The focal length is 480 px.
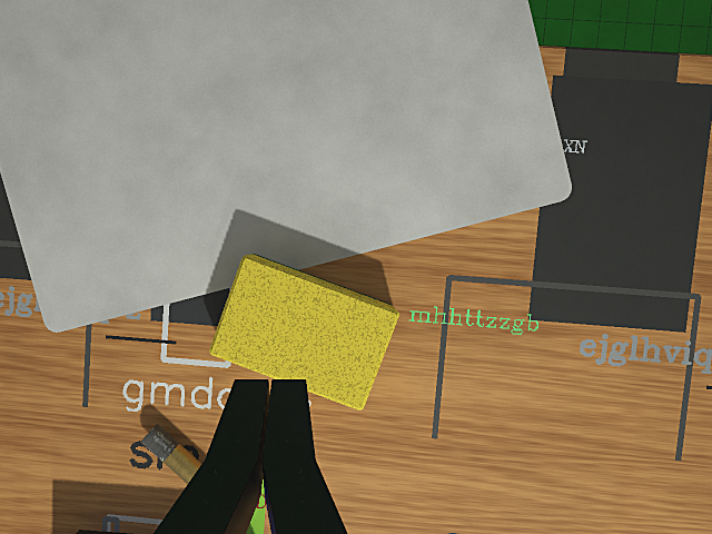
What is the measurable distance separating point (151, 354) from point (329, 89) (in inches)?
7.86

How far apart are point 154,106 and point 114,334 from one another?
0.15 m

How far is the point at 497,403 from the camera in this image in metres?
0.31

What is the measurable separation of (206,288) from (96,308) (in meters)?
0.07

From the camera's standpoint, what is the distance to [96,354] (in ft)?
0.95

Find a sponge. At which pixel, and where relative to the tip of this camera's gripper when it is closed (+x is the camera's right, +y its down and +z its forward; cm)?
(304,330), offset (-1.1, 0.7, 16.3)

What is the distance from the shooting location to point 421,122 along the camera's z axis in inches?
11.53

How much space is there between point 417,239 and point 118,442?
0.759 feet

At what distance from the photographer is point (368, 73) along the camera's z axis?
290 millimetres

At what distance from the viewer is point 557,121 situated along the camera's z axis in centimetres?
29.7

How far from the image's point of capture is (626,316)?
30.6 cm

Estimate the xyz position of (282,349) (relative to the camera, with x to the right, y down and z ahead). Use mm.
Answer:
(-43, 47, 269)

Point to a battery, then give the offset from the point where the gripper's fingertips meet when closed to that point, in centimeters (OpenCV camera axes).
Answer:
(171,453), offset (-9.4, 8.6, 17.7)

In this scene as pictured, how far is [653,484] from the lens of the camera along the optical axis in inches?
12.34

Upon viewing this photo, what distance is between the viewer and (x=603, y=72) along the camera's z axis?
297mm

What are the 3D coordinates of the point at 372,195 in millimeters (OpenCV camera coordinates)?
(9, -44, 294)
